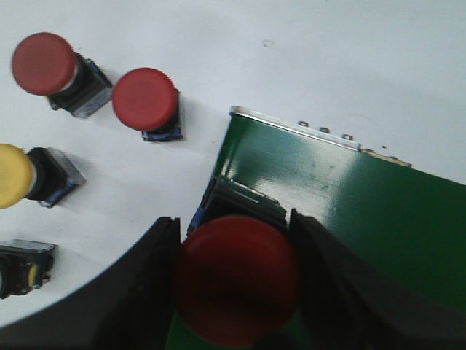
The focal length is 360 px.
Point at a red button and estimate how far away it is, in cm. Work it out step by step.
Pixel: (44, 58)
Edge pixels: (12, 64), (76, 64)
Span in pixels = 76 - 12 = 64 px
Physical span ~ 3.8 cm
Depth = focal length * physical span / span in pixels = 360 * 3.8 / 64 = 21.4 cm
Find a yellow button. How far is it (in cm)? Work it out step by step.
Pixel: (17, 170)
Edge pixels: (17, 147), (17, 201)
Span in pixels = 201 - 147 = 54 px
Physical span ~ 3.2 cm
Depth = focal length * physical span / span in pixels = 360 * 3.2 / 54 = 21.3 cm
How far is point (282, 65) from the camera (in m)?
0.291
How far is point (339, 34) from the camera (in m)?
0.292
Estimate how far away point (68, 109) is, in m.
0.257
